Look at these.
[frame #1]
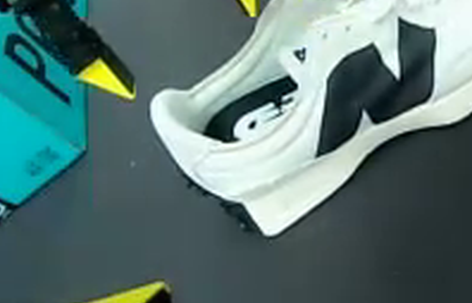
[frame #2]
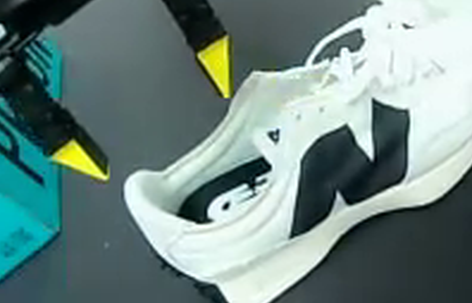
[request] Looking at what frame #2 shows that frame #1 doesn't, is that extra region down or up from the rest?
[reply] up
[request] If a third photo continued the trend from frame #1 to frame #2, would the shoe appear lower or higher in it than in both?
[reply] lower
